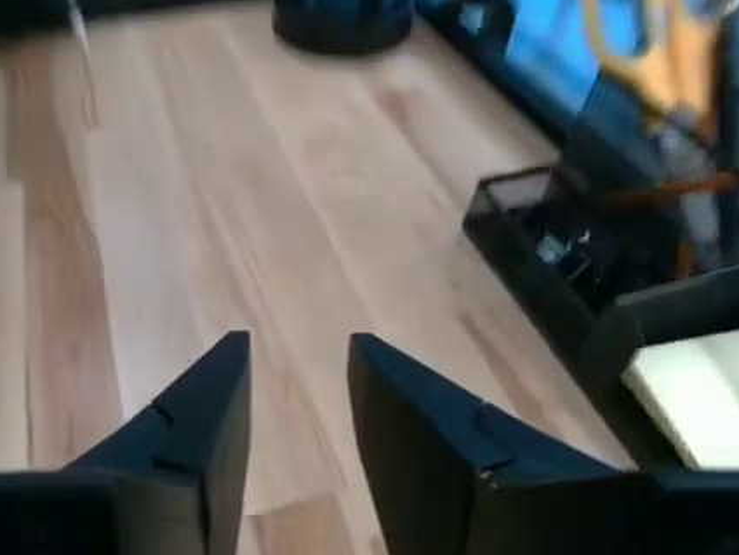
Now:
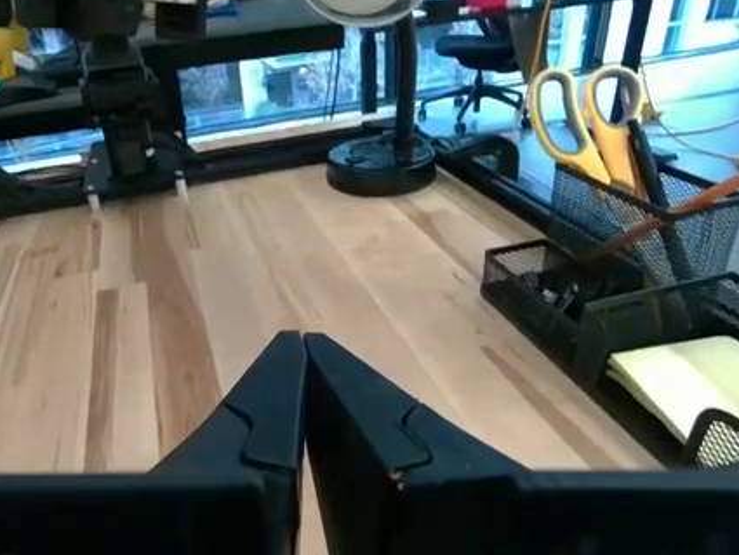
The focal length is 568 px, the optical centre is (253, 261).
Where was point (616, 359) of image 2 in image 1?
[635, 362]
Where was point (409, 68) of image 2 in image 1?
out of view
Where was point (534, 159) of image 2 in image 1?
[535, 19]
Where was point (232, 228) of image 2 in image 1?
[144, 98]
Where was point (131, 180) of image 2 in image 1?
[6, 9]
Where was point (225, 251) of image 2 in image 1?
[133, 136]
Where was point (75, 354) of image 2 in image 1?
out of view
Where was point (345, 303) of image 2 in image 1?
[288, 233]
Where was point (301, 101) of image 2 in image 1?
out of view
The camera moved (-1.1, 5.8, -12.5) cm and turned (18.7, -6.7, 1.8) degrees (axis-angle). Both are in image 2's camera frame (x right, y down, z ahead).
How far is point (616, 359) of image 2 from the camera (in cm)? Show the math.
Same point in image 1: (635, 362)
Lens distortion: small
Without the rotation = (635, 362) rotated by (-18.7, 6.7, -1.8) degrees = (807, 579)
Disparity in y = 579 - 359 = 220 px
Pixels from centre = 579 - 261 = 318 px
Depth = (focal length * move down - pixels from centre * move ahead) / disparity = (568 * 5.8 - 318 * (-12.5)) / 220 = (3294.4 - (-3975)) / 220 = 7269.4 / 220 = 33.0 cm
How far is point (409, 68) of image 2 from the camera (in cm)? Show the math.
Same point in image 1: out of view, so can't triangulate
Depth by eye ≈ 63.1 cm
